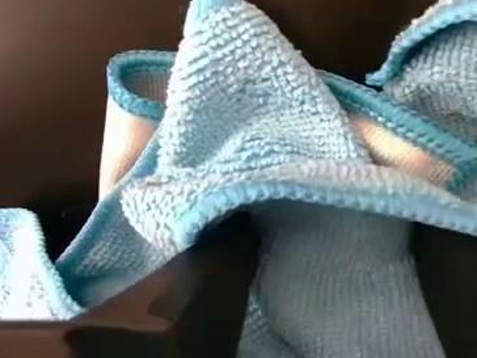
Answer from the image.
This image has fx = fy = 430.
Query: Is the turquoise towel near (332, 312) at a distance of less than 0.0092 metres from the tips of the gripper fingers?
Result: no
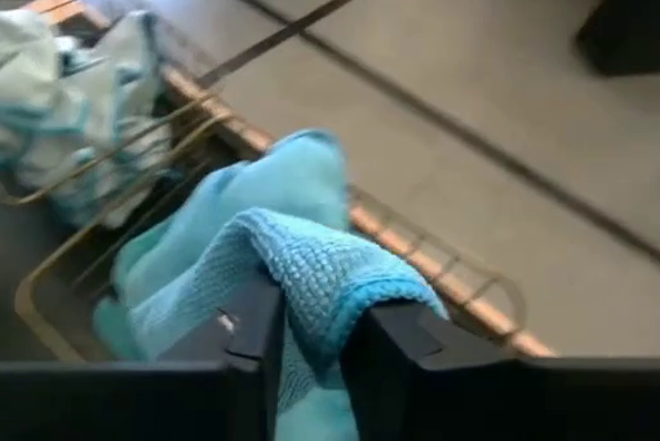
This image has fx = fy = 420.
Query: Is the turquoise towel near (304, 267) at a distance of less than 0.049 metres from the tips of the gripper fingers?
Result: yes
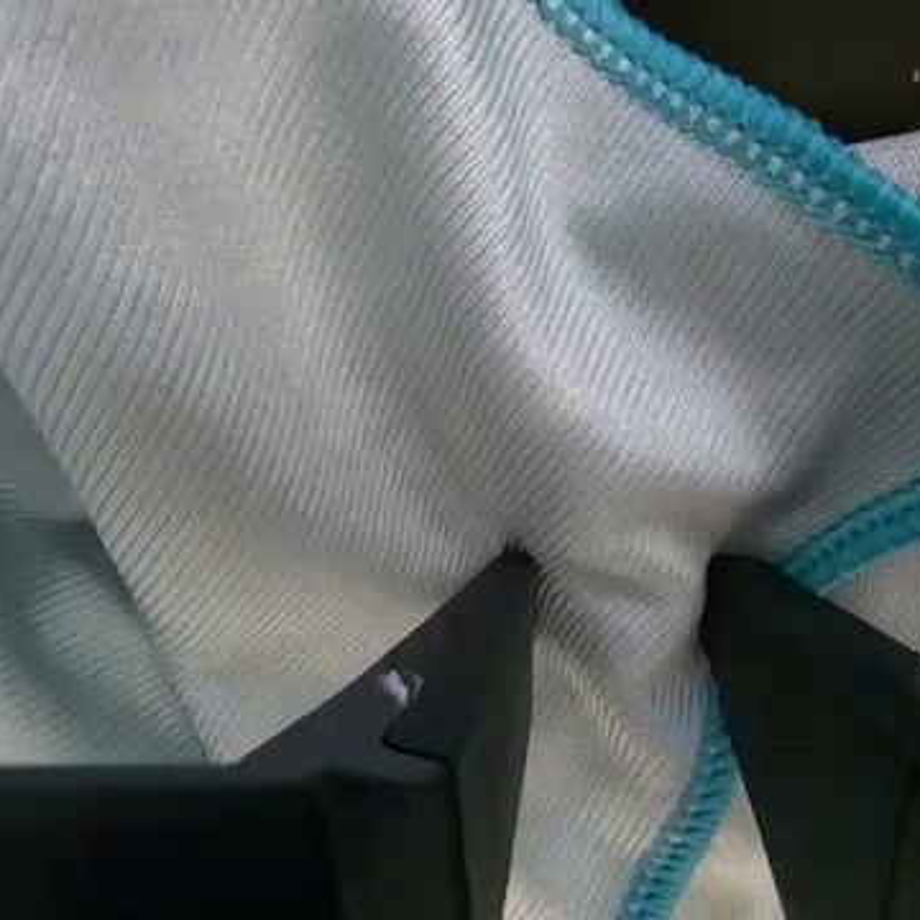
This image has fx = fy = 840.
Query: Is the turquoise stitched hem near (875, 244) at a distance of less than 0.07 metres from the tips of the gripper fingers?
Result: yes
